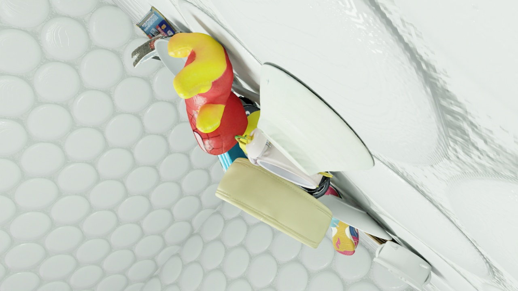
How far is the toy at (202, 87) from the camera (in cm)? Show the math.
Edges: (189, 32), (225, 152)
True size across the view ≈ 19.9 cm
Size in the image = sqrt((225 - 189)^2 + (152 - 32)^2) = 125 px
Focal length ≈ 370 px
Depth = focal length * true size / size in the image = 370 * 19.9 / 125 = 58.9 cm
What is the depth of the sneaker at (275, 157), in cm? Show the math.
Edges: (244, 108), (338, 194)
True size across the view ≈ 24.7 cm
Size in the image = sqrt((338 - 244)^2 + (194 - 108)^2) = 127 px
Depth = focal length * true size / size in the image = 370 * 24.7 / 127 = 72.0 cm
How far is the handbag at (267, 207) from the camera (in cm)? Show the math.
Edges: (224, 173), (328, 229)
True size across the view ≈ 22.7 cm
Size in the image = sqrt((328 - 224)^2 + (229 - 173)^2) = 118 px
Depth = focal length * true size / size in the image = 370 * 22.7 / 118 = 71.2 cm
